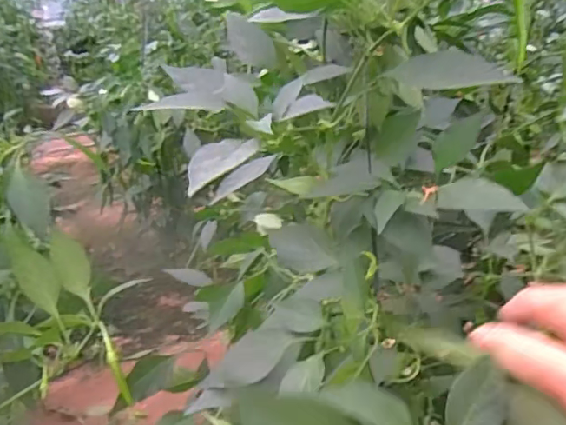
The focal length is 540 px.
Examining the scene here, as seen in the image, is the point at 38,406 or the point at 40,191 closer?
the point at 40,191

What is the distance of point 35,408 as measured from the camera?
1247 millimetres

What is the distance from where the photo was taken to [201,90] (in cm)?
46.6

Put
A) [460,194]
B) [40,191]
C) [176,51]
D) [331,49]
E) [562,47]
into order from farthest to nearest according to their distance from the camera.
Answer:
[176,51]
[562,47]
[331,49]
[40,191]
[460,194]

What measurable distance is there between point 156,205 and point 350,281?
1.425m

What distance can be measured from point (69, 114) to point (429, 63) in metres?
1.440

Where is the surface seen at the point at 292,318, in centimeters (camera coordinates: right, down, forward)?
(0.7, 7.9, 40.1)

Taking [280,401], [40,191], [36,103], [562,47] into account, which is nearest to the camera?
[280,401]

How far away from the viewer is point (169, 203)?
5.603ft

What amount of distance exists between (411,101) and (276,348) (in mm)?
314

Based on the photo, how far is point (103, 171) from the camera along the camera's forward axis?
167.9 centimetres

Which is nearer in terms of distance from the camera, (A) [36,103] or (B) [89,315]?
(B) [89,315]

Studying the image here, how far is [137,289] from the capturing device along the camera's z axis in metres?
1.915

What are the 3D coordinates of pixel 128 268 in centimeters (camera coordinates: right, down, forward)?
(-62.9, 23.0, 218.1)

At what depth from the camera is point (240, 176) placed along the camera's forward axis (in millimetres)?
678

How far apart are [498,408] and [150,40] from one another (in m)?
1.642

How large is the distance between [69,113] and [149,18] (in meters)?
0.392

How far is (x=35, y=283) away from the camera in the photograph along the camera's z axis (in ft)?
1.340

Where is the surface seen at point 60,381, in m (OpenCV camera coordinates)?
(-0.577, 0.437, 1.383)

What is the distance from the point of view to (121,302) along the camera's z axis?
1.893 meters

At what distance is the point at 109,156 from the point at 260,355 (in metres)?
1.398

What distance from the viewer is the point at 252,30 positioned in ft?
1.530

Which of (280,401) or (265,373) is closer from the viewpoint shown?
(280,401)
